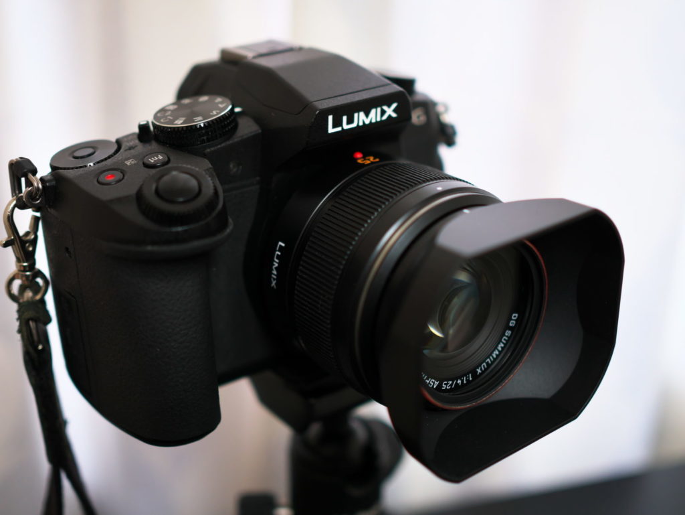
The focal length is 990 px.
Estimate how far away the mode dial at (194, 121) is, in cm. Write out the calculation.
Edges: (152, 131), (235, 112)
Actual size ≈ 2.4 cm
Size in pixels = √((235 - 152)² + (131 - 112)²) = 85 px
Depth = focal length × actual size / size in pixels = 990 × 2.4 / 85 = 28.0 cm
